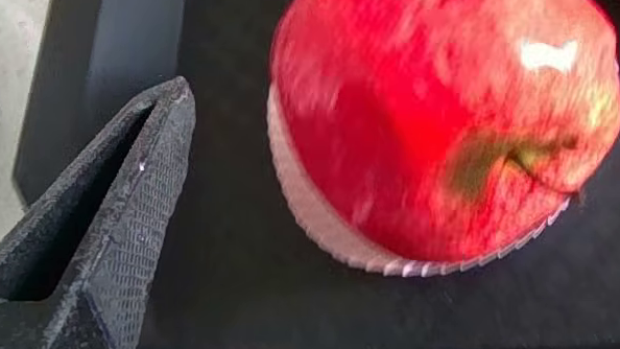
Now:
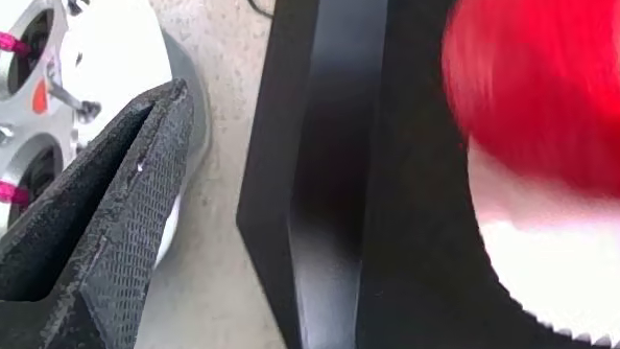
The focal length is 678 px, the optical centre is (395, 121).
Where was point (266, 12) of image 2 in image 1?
out of view
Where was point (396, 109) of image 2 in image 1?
[197, 59]
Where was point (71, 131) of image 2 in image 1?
out of view
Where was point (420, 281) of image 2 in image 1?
[219, 232]
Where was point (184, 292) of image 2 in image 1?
out of view
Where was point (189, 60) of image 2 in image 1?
out of view
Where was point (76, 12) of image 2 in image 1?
out of view
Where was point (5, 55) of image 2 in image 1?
out of view
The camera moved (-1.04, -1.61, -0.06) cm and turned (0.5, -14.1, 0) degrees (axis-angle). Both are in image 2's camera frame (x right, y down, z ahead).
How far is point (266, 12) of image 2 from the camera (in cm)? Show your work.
Same point in image 1: out of view, so can't triangulate
Estimated depth: about 34.1 cm
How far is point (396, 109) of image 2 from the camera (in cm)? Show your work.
Same point in image 1: (197, 59)
Lens distortion: small
Without the rotation = (197, 59) rotated by (-0.5, 14.1, 0) degrees = (369, 67)
Parallax in y = 67 - 109 = -42 px
Pixels from centre = 67 - 121 = -54 px
Depth = (focal length * move down - pixels from centre * move ahead) / parallax = (678 * (-1.61) - (-54) * (-0.06)) / (-42) = (-1091.58 - 3.24) / (-42) = -1094.82 / (-42) = 26.1 cm
